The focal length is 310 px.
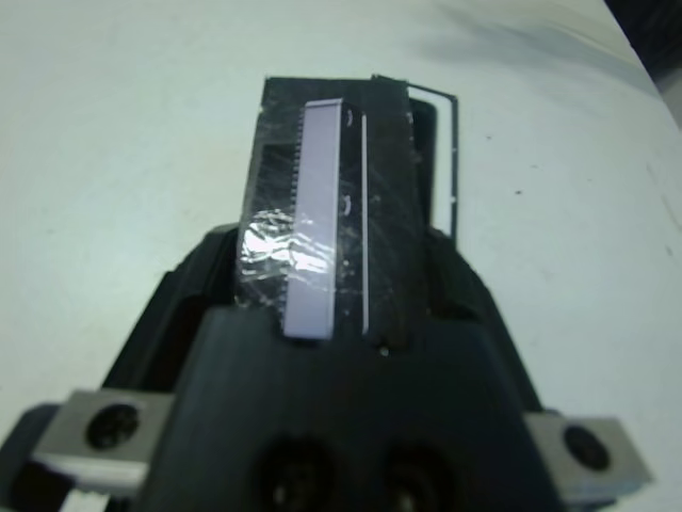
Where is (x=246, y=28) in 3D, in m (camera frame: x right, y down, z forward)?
(-0.054, -0.163, 0.223)

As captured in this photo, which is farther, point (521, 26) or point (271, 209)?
point (521, 26)

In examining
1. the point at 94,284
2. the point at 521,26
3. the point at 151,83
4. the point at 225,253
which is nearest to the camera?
the point at 225,253

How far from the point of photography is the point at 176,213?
13.9 cm

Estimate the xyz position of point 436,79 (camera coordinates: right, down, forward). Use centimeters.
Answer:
(7.9, -12.4, 21.8)

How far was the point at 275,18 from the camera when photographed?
0.768 ft

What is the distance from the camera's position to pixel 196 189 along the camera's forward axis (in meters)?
0.147

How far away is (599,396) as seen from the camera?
0.399 feet

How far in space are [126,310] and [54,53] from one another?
0.184 m

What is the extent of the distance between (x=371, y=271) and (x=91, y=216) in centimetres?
12.5

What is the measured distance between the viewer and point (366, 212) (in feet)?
0.300

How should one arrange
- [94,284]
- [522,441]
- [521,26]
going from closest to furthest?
[522,441] → [94,284] → [521,26]

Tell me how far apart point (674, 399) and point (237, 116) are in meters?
0.245

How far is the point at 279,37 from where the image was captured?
22.1 centimetres

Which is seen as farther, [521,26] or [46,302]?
[521,26]

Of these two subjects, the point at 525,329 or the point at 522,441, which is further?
the point at 525,329

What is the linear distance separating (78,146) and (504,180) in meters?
0.223

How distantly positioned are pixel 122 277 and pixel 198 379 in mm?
96

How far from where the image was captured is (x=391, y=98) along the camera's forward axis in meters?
0.110

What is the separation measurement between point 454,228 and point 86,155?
18.1 centimetres

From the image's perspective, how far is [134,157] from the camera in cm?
15.3

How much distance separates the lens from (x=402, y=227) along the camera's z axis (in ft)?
0.296

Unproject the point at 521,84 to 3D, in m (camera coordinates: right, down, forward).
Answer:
(0.147, -0.127, 0.230)
